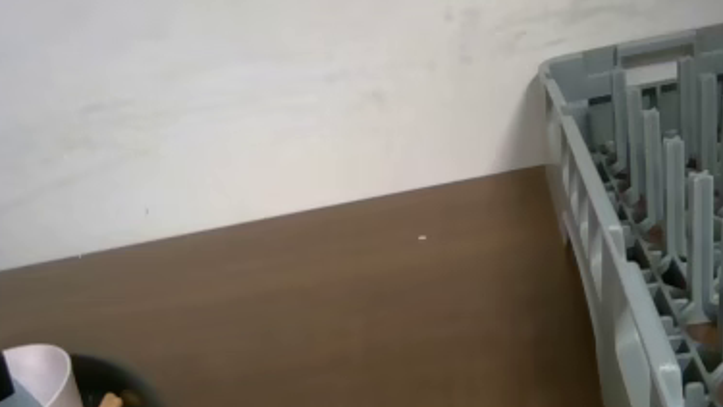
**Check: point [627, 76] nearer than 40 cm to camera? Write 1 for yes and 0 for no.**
0

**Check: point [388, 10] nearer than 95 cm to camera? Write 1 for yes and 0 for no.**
1

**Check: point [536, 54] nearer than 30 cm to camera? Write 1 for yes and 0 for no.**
0

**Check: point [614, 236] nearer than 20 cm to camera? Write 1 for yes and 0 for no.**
0

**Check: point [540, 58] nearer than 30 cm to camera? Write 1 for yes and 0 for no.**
0

